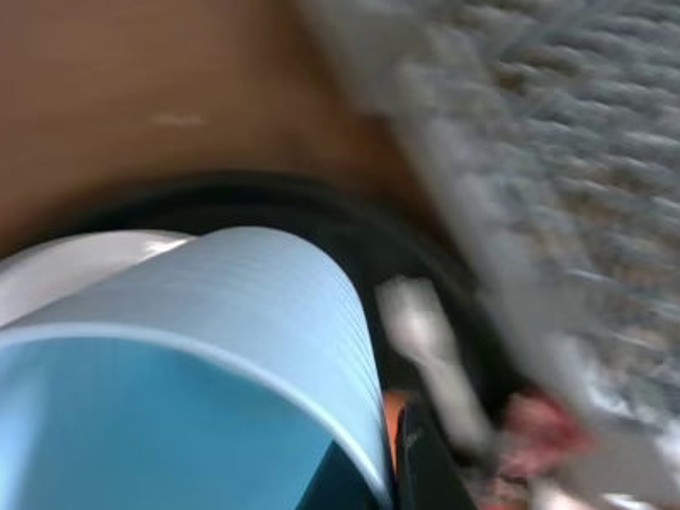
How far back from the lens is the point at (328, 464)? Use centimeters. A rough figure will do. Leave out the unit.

7

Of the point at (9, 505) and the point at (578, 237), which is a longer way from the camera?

point at (578, 237)

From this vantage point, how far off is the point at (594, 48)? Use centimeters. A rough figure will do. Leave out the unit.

46

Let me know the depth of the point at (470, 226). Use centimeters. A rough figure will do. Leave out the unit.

36

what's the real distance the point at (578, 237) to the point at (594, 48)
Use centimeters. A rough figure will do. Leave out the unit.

18

